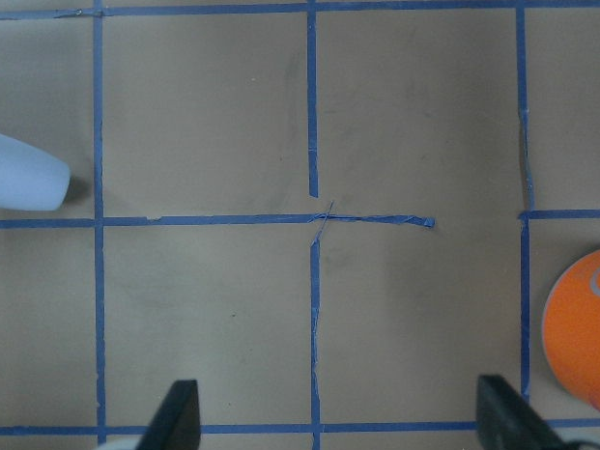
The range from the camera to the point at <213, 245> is fifty-one centimetres.
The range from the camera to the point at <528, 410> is twelve centimetres.
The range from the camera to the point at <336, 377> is fifty centimetres.
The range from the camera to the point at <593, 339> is forty centimetres.
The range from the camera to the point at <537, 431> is eleven centimetres.
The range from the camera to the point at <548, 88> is fifty centimetres.
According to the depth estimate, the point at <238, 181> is fifty centimetres from the camera.
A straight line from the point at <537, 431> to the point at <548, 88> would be forty-nine centimetres long.
